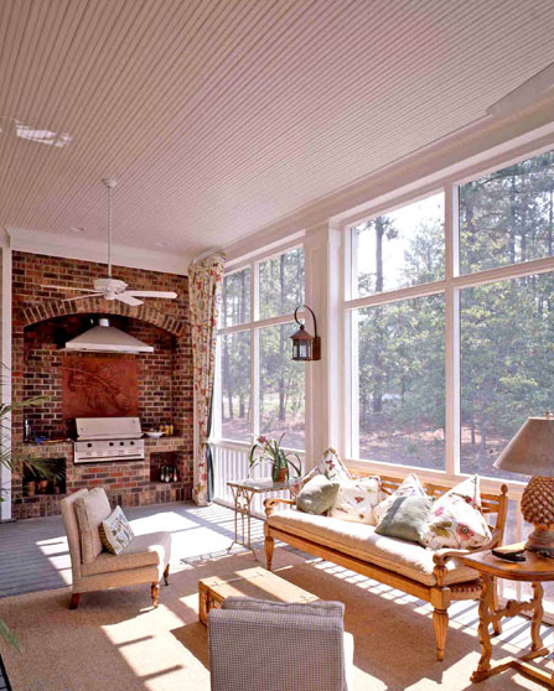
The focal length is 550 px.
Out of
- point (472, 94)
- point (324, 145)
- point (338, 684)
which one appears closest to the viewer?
point (338, 684)

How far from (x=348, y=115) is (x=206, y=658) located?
3.50 metres

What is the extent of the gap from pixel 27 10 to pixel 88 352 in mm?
5222

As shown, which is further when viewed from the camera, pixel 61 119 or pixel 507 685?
pixel 61 119

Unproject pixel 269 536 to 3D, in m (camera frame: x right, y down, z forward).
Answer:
(-0.06, 1.59, 4.52)

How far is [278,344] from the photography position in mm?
6330

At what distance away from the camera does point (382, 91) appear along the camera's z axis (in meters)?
3.42

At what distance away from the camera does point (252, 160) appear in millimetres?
4493

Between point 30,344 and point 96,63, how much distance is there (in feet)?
15.6

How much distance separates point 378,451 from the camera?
4933 millimetres

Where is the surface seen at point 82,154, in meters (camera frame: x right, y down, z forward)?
(-1.53, -1.51, 4.37)

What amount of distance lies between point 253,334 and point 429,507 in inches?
139

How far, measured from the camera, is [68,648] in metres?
3.22

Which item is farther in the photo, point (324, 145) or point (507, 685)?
point (324, 145)

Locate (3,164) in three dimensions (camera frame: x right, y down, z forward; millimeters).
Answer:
(-2267, -1502, 4594)

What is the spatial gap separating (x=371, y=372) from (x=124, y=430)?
3820 mm

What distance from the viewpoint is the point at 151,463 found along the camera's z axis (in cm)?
791

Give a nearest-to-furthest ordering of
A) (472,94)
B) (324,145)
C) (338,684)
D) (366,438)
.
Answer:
(338,684), (472,94), (324,145), (366,438)

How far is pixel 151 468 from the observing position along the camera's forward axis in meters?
7.92

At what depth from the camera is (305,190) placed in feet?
16.9

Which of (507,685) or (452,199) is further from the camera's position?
(452,199)

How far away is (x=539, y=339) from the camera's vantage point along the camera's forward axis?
3675mm

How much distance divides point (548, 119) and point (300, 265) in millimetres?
3035
